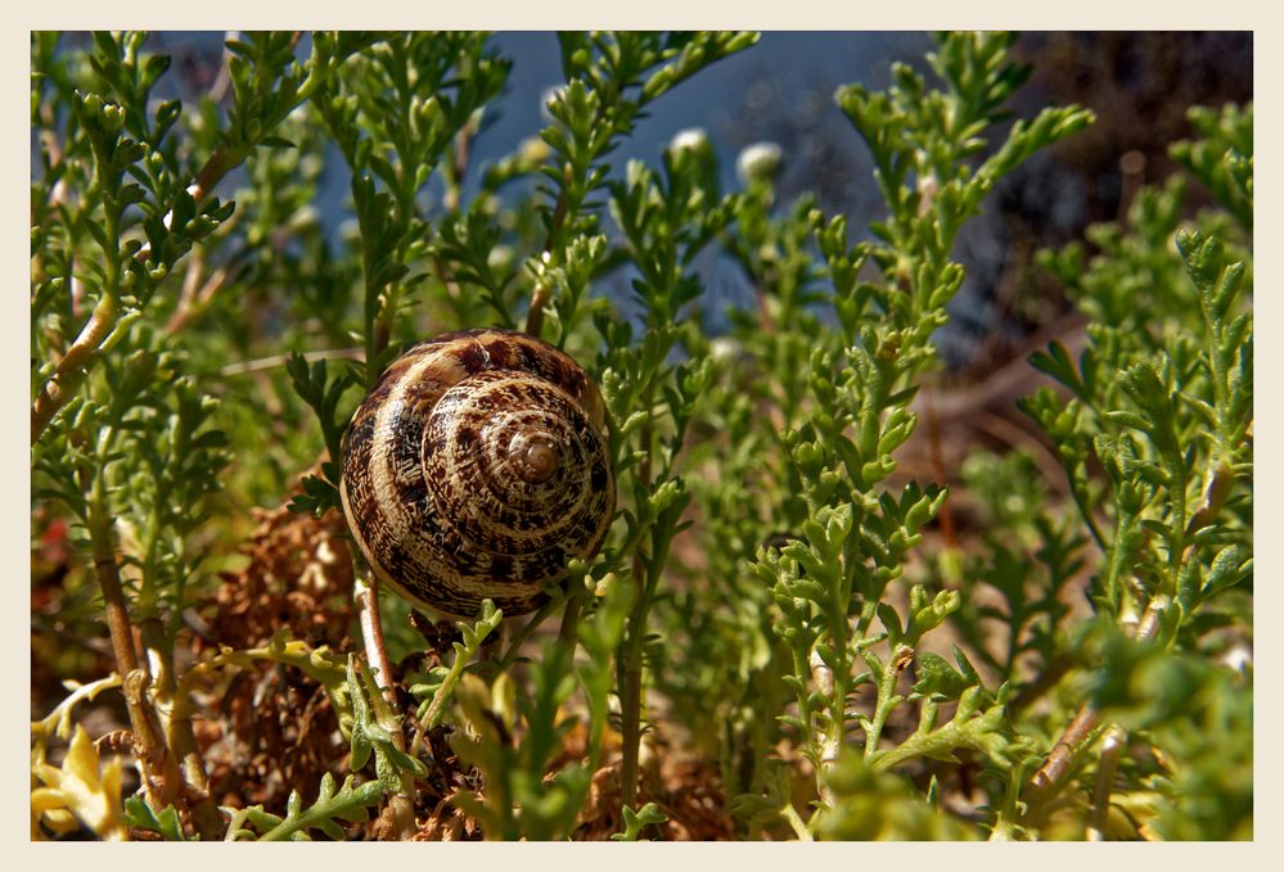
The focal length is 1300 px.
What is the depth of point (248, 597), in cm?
16.5
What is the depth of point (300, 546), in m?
0.168
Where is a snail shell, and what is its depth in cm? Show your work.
Pixel: (478, 471)
Opposite edges: (424, 605), (532, 338)
Span in the image = √((532 − 424)² + (605 − 338)²) = 288 px
Physical span ≈ 2.9 cm
Depth = focal length × physical span ÷ span in the image = 1300 × 2.9 ÷ 288 = 13.1 cm
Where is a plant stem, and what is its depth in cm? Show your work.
Pixel: (125, 642)
Opposite edges: (99, 434), (161, 807)
Span in the image = √((161 − 99)² + (807 − 434)²) = 378 px
Physical span ≈ 4.1 cm
Depth = focal length × physical span ÷ span in the image = 1300 × 4.1 ÷ 378 = 14.1 cm
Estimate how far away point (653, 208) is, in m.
0.161
